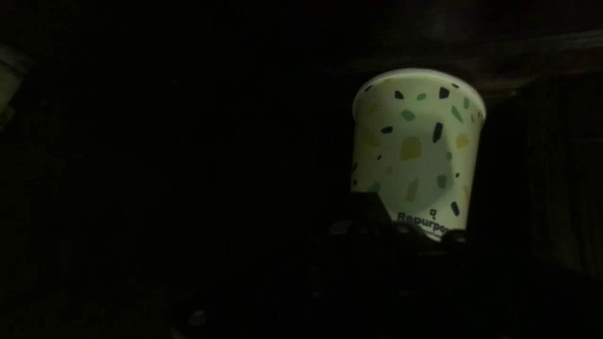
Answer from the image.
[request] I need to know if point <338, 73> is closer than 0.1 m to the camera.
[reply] no
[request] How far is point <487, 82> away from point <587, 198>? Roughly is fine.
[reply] As the crow flies, point <487, 82> to point <587, 198> is 0.09 m.
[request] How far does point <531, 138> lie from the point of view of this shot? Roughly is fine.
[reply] The z-distance from the camera to point <531, 138> is 0.19 m.
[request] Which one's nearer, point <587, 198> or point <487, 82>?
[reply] Of point <587, 198> and point <487, 82>, nearest the camera position is point <587, 198>.
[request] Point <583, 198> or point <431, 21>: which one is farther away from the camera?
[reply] Depth comparison of point <583, 198> and point <431, 21>: the farther is point <431, 21>.
